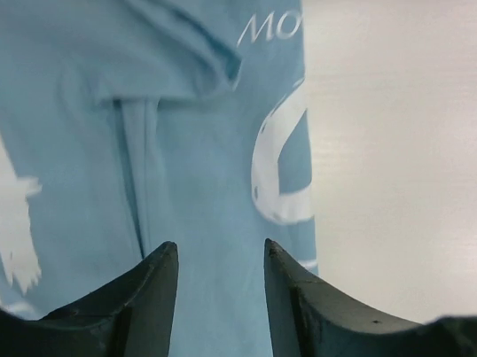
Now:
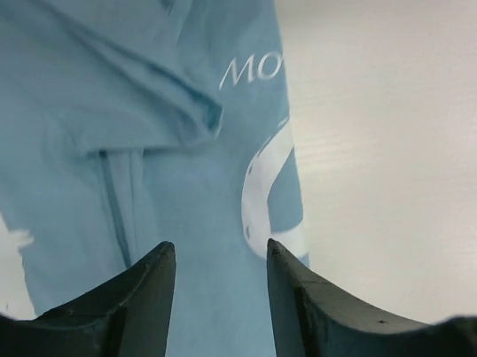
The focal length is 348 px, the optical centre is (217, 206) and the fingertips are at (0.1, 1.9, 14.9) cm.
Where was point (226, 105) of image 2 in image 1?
[245, 60]
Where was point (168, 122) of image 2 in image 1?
[186, 73]
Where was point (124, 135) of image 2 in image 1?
[142, 84]
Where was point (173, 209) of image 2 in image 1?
[184, 165]
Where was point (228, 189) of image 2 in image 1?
[240, 147]
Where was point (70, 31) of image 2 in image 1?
out of view
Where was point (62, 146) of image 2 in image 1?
[76, 92]
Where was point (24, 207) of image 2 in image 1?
[34, 154]
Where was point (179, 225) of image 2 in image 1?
[189, 183]
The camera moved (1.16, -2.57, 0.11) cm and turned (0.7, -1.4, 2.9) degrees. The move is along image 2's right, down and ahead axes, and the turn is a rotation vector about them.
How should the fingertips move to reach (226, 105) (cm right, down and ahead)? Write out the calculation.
In image 1: (245, 60)
Lens distortion: small
Corrected for the turn = (245, 60) rotated by (-0.7, 1.4, -2.9) degrees = (246, 63)
Parallax in y = 63 - 105 = -42 px
Pixels from centre = 63 - 206 = -143 px
Depth = (focal length * move down - pixels from centre * move ahead) / parallax = (348 * (-2.57) - (-143) * 0.11) / (-42) = (-894.36 - (-15.73)) / (-42) = -878.63 / (-42) = 20.9 cm
Right of the camera = (x - centre x) * depth / focal length = (226 - 217) * 20.9 / 348 = 0.5 cm
Down from the camera = (y - centre y) * depth / focal length = (105 - 206) * 20.9 / 348 = -6.1 cm
From the fingertips = (right, down, depth) - fingertips = (0.5, -6.1, 20.9) - (0.1, 1.9, 14.9) = (0.4, -8.0, 6.0) cm
Between the fingers? no
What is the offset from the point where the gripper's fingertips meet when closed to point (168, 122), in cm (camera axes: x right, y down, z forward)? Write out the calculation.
In image 1: (186, 73)
Lens distortion: small
Corrected for the turn = (186, 73) rotated by (-0.7, 1.4, -2.9) degrees = (188, 80)
Parallax in y = 80 - 122 = -42 px
Pixels from centre = 80 - 206 = -126 px
Depth = (focal length * move down - pixels from centre * move ahead) / parallax = (348 * (-2.57) - (-126) * 0.11) / (-42) = (-894.36 - (-13.86)) / (-42) = -880.5 / (-42) = 21.0 cm
Right of the camera = (x - centre x) * depth / focal length = (168 - 217) * 21.0 / 348 = -3.0 cm
Down from the camera = (y - centre y) * depth / focal length = (122 - 206) * 21.0 / 348 = -5.1 cm
From the fingertips = (right, down, depth) - fingertips = (-3.0, -5.1, 21.0) - (0.1, 1.9, 14.9) = (-3.1, -7.0, 6.1) cm
Between the fingers? no
